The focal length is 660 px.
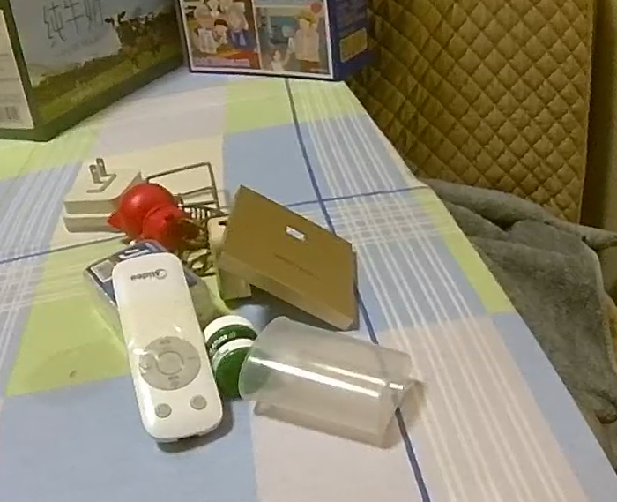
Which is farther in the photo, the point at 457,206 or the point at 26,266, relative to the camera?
the point at 457,206

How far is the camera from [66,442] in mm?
325

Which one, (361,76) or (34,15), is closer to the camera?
(34,15)

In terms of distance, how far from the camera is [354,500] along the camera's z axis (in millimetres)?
282

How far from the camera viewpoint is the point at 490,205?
0.935m

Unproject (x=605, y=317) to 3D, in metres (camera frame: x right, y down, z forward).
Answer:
(0.379, 0.072, 0.781)

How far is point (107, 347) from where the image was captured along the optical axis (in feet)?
1.297

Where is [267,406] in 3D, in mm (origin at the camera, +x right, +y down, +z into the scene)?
(-21, 78, 326)

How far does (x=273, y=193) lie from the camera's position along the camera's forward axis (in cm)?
54.6

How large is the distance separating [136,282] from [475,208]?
2.188 ft

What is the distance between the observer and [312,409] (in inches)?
12.44

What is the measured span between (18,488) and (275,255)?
19.8 cm

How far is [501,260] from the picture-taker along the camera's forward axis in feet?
2.751

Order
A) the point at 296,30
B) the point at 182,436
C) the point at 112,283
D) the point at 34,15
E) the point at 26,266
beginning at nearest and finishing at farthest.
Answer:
the point at 182,436 < the point at 112,283 < the point at 26,266 < the point at 34,15 < the point at 296,30

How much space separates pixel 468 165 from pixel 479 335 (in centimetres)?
62.8

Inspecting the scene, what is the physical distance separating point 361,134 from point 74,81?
13.95 inches

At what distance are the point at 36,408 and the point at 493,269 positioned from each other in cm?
62.8

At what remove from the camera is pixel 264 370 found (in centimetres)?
32.3

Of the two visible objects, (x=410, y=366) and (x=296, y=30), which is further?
(x=296, y=30)

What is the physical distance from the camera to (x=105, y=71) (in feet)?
2.565

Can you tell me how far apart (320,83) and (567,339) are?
432mm

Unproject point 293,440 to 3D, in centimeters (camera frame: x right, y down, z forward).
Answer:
(-0.7, 9.3, 31.6)

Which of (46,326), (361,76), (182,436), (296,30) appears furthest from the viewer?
(361,76)
